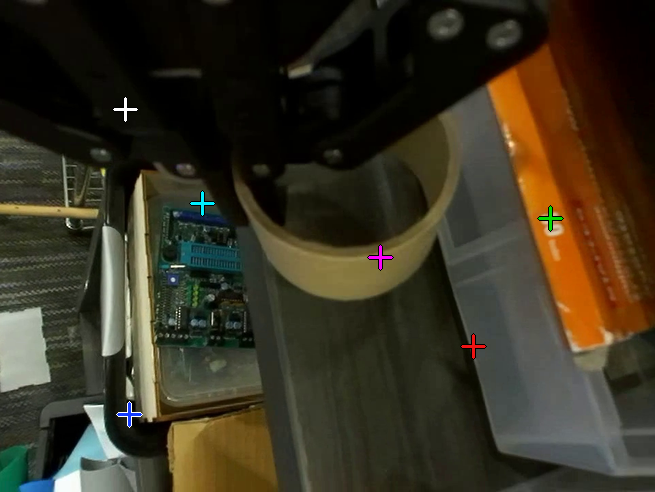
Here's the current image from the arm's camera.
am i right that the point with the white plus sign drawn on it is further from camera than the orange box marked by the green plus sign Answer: no
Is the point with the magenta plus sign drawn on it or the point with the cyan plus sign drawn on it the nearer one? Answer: the point with the magenta plus sign drawn on it
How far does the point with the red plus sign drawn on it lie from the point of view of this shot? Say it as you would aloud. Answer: eight inches
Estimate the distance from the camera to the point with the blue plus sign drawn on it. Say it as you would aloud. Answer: sixteen inches
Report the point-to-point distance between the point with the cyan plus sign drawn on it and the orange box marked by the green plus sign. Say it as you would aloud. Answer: fifteen inches
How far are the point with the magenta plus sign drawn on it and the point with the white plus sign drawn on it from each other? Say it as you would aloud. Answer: three inches
